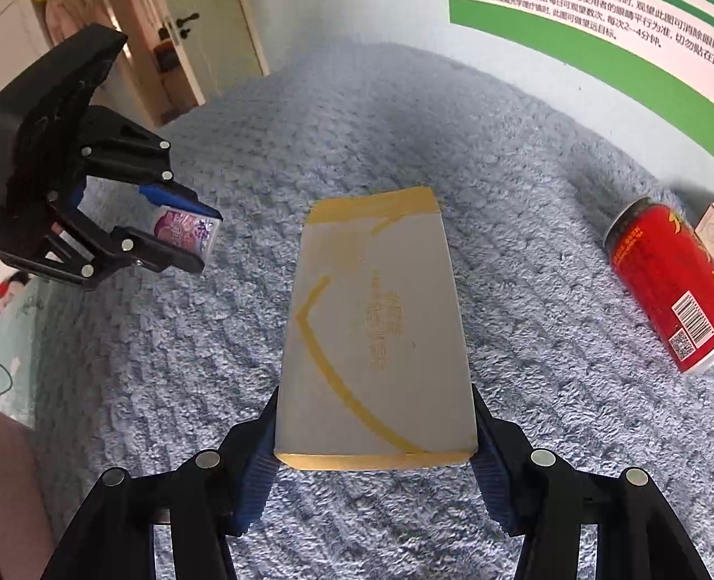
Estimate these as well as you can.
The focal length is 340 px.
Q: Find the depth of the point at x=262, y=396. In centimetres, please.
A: 18.7 cm
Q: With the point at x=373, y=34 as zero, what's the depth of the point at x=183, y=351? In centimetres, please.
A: -40.7 cm
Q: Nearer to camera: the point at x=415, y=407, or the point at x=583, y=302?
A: the point at x=415, y=407
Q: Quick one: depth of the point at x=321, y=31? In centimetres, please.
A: 85.2 cm
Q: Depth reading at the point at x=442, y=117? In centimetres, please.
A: 33.4 cm
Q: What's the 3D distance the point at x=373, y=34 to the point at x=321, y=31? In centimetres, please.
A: 36.0 cm
